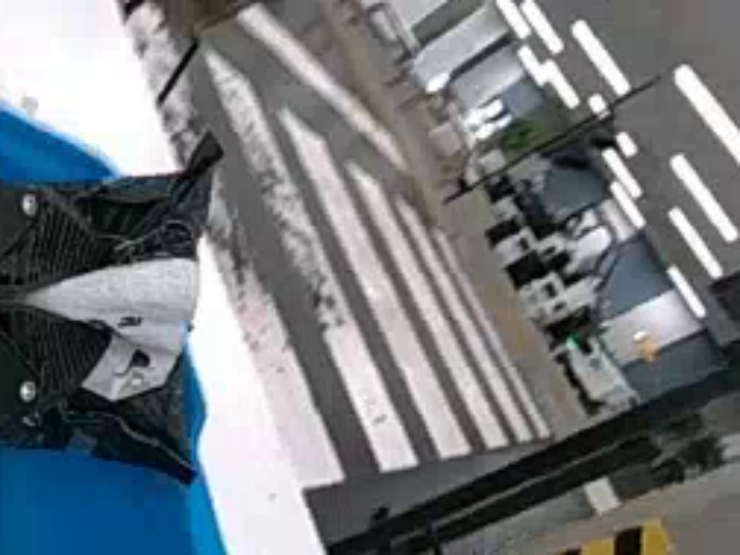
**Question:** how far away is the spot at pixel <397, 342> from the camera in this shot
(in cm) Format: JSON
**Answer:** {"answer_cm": 341.1}

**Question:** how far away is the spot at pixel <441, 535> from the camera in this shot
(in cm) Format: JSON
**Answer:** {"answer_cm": 225.8}

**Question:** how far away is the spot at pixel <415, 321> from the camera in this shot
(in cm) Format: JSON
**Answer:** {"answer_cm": 393.9}

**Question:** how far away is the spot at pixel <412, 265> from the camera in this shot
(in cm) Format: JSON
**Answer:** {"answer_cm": 470.9}

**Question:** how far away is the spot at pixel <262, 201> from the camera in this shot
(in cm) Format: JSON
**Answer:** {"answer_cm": 283.8}

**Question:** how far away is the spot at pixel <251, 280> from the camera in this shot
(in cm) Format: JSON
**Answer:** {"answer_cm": 231.1}

